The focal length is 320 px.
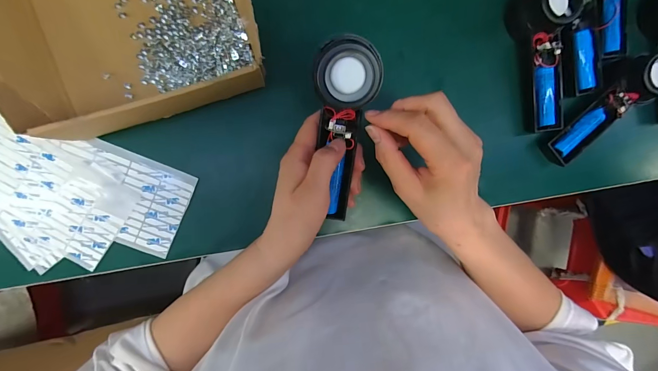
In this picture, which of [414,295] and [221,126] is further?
[221,126]

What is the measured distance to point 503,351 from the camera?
0.806 feet

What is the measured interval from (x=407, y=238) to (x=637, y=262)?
21.55 inches

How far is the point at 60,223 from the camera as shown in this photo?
0.324m

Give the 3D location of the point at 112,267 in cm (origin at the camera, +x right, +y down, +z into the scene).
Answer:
(-23.0, 8.7, 33.9)

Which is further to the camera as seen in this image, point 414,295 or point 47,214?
point 47,214

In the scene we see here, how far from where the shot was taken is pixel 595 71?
1.239 feet

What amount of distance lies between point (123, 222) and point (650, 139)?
65.4 cm

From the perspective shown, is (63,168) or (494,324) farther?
(63,168)

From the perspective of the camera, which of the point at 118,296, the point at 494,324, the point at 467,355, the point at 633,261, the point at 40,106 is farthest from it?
the point at 118,296

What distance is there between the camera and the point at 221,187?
1.132 feet

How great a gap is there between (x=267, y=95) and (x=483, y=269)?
0.283 meters

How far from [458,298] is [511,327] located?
0.046 m

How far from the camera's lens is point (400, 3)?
36.9 cm

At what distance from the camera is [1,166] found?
12.53 inches

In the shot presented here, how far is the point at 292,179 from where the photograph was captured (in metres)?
0.266

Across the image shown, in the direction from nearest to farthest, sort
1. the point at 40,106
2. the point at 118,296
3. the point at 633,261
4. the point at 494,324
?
the point at 494,324, the point at 40,106, the point at 633,261, the point at 118,296

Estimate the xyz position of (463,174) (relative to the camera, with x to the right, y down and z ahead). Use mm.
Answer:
(100, -8, 236)

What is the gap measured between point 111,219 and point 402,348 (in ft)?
1.013

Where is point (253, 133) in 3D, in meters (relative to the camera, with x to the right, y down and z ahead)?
(-0.082, -0.057, 0.346)

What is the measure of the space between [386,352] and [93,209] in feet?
1.038

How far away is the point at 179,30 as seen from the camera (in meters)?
0.332

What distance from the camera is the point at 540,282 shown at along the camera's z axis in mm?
318
